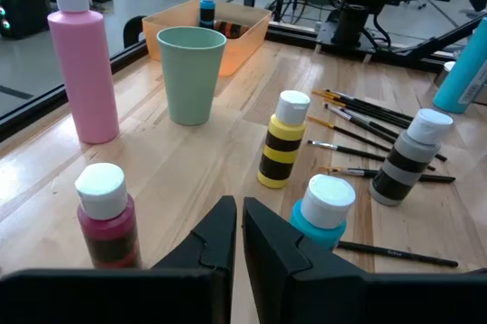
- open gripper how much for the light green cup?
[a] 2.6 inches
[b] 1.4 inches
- [a]
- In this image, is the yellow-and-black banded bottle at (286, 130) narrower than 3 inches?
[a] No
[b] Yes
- [b]
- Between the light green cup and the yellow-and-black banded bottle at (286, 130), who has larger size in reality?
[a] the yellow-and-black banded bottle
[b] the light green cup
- [b]
